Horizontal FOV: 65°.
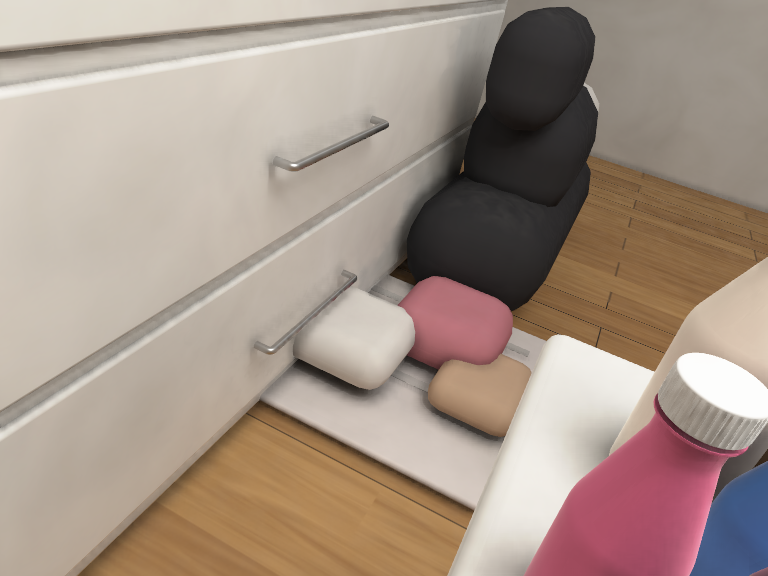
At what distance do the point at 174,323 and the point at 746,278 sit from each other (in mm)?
791

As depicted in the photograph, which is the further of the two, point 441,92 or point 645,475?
point 441,92

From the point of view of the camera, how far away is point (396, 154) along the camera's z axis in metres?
1.52

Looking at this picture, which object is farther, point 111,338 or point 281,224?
point 281,224

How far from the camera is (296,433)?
1.32 m

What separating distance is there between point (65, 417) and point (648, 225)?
266.3 centimetres

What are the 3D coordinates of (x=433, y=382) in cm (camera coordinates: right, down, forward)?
(11.5, 22.0, 140.0)

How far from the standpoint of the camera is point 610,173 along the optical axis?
337.8 centimetres

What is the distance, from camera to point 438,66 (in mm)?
1555

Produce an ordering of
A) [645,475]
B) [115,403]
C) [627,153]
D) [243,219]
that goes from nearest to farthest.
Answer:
[645,475]
[115,403]
[243,219]
[627,153]

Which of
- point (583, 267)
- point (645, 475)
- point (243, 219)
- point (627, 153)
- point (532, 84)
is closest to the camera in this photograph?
point (645, 475)

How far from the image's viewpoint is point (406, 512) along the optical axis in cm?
120.1

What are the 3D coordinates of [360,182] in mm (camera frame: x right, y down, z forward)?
(-54, -242, 1376)

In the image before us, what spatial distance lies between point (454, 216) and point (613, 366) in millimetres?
1226

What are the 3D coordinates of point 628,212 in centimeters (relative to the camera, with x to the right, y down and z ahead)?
(118.3, -36.5, 290.5)

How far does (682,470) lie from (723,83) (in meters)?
3.59

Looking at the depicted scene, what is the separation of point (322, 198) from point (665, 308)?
4.878 feet

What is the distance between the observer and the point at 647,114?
3380mm

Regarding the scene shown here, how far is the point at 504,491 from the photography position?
36.0 cm

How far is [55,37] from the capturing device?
0.56 m

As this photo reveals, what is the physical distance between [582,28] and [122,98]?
1.34 meters

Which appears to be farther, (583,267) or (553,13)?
(583,267)

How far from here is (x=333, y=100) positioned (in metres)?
1.10
